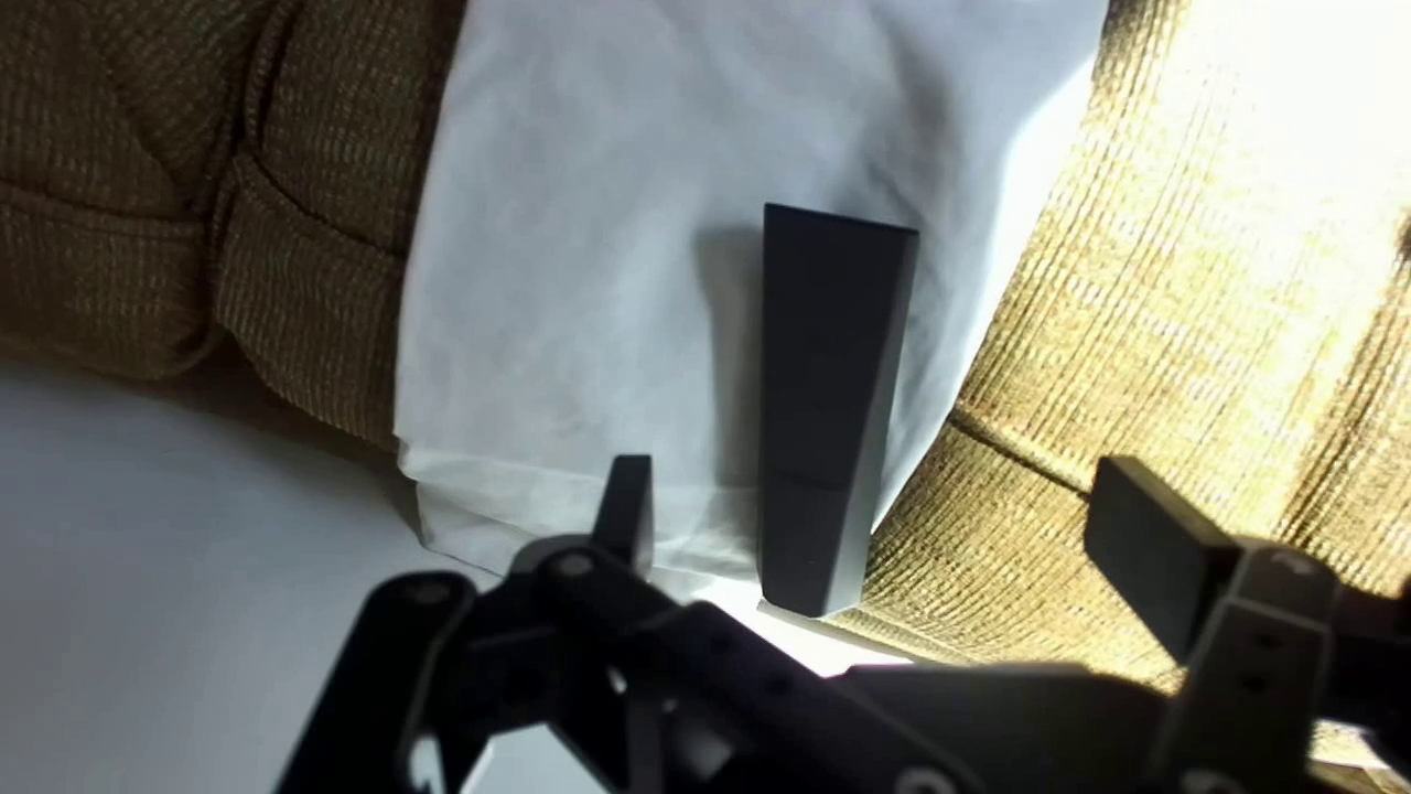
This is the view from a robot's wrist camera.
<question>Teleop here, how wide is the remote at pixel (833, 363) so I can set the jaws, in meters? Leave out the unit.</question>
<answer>0.043</answer>
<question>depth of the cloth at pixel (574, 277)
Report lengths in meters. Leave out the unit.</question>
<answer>0.263</answer>
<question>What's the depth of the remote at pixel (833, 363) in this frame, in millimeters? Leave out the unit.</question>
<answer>254</answer>
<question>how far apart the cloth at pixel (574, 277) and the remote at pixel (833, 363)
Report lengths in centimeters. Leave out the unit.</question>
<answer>8.8</answer>
